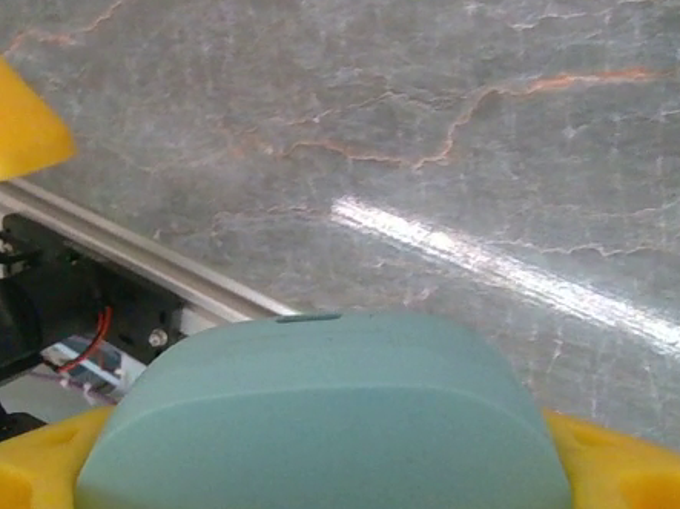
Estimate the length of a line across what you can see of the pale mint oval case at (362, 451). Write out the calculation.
True size ≈ 5.0 cm
Edges: (92, 451), (554, 451)
Size in pixels = 554 - 92 = 462 px
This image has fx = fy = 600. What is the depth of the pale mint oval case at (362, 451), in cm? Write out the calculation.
Depth = focal length * true size / size in pixels = 600 * 5.0 / 462 = 6.5 cm
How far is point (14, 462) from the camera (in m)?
0.070
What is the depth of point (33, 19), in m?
0.453
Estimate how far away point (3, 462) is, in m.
0.070
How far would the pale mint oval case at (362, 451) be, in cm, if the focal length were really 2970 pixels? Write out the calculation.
Depth = focal length * true size / size in pixels = 2970 * 5.0 / 462 = 32.1 cm
